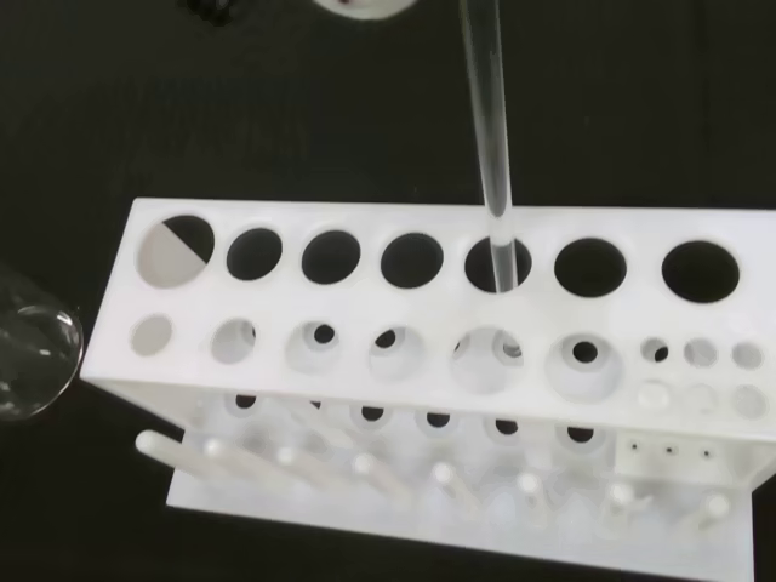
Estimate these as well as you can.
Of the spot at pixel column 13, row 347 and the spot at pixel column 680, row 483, the spot at pixel column 13, row 347 is higher.
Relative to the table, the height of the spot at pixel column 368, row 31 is 0 millimetres.
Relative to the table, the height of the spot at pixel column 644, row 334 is 91 millimetres.
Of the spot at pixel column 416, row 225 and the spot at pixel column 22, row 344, the spot at pixel column 416, row 225 is higher.
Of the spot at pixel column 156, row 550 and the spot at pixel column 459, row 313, the spot at pixel column 459, row 313 is higher.
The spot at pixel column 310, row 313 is 89 millimetres above the table.
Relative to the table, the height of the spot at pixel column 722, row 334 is 91 millimetres.
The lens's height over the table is 305 millimetres.
